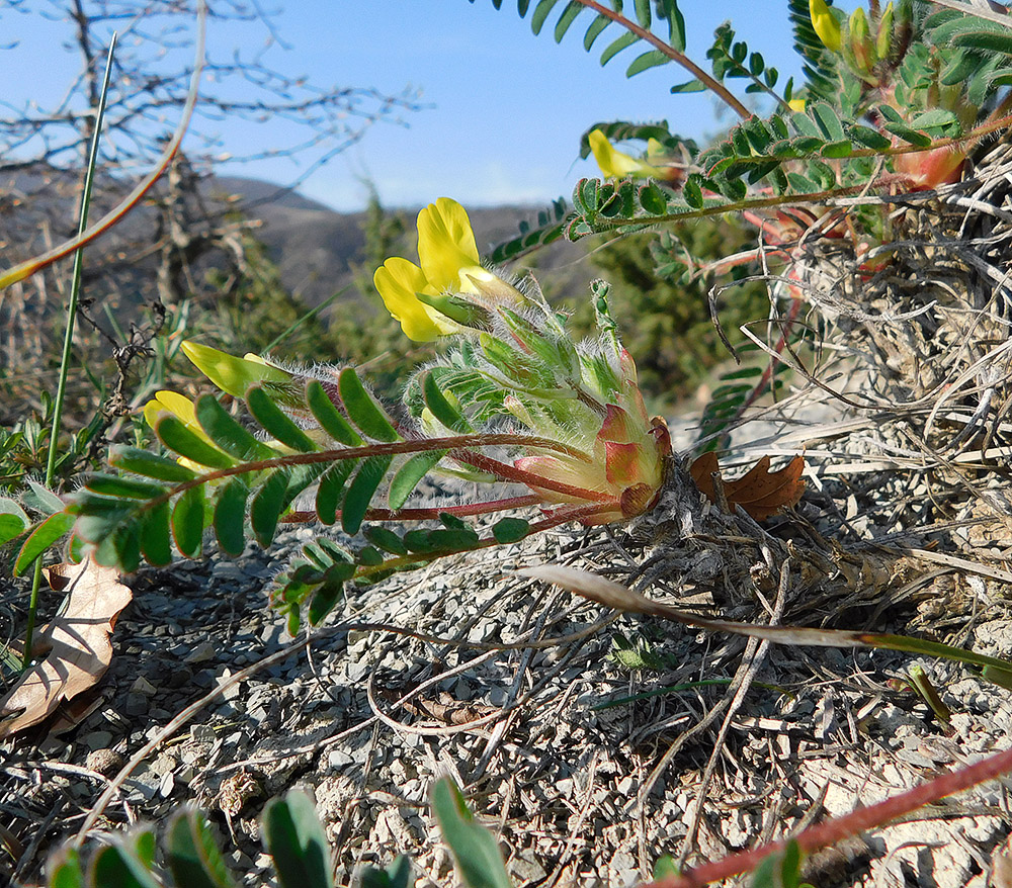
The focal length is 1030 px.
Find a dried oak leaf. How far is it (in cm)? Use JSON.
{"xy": [753, 484], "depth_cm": 16.8}
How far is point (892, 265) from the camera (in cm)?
18.6
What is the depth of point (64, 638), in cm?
16.3
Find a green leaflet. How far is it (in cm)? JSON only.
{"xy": [149, 464], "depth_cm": 13.0}
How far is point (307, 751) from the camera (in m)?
0.150
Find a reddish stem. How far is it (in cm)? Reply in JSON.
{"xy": [430, 512], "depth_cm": 15.4}
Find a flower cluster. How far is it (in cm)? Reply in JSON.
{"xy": [529, 373], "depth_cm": 15.2}
